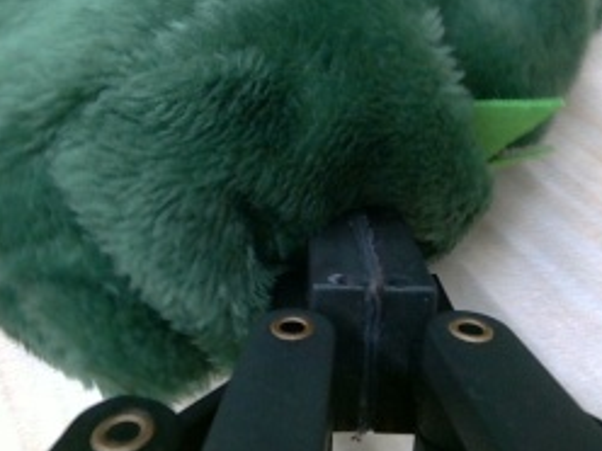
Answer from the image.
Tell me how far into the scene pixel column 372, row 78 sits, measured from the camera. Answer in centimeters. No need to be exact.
8
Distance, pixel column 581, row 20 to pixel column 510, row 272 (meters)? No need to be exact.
0.06
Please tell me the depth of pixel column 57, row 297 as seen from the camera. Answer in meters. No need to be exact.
0.08
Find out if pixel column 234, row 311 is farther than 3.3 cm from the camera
yes
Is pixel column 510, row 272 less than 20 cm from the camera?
yes
